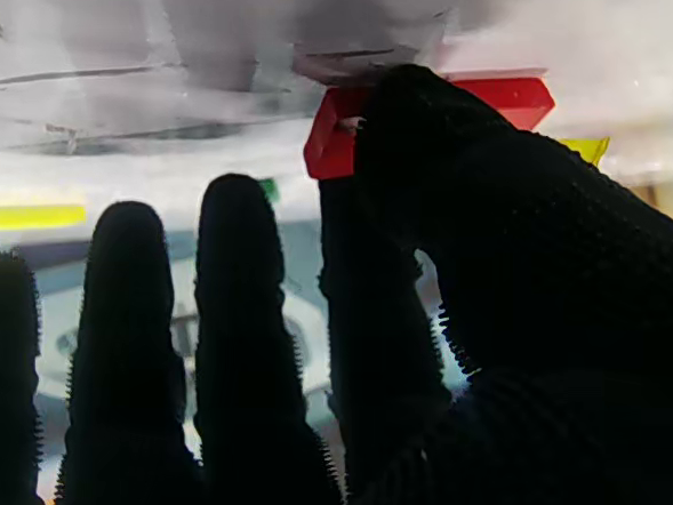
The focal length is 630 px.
Ranking the red domino at <525, 96> and the spot at <296, 258> by distance from the camera, which comes out farther? Use a full sentence.
When the red domino at <525, 96> and the spot at <296, 258> are compared by camera distance, the farther is the spot at <296, 258>.
Guess how far the spot at <342, 0> is from the lens. Use a full sentence.
In this image, the depth of the spot at <342, 0> is roughly 6.8 centimetres.
What's the camera-distance offset of the spot at <117, 258> beyond the spot at <429, 171>? Use a full sentence.
From the viewpoint, the spot at <117, 258> is farther than the spot at <429, 171> by approximately 4.1 centimetres.
Does the spot at <106, 279> fall at a range of less than 6.5 centimetres from the camera? Reply YES or NO.
NO
Is the spot at <56, 299> in excess of 39 centimetres from the lens? Reply YES or NO.
YES
How far does the red domino at <525, 96> sit from the spot at <429, 171>? Use a full sentence.
In the real scene, the spot at <429, 171> and the red domino at <525, 96> are separated by 4.4 centimetres, point to point.
How far is the spot at <80, 121> from where the picture was taken? Tell me briefly.
The depth of the spot at <80, 121> is 9.5 centimetres.
What is the true 3D distance from the spot at <56, 299> to the spot at <296, 258>? Use a full sentence.
A straight line from the spot at <56, 299> to the spot at <296, 258> would be 33.9 centimetres long.
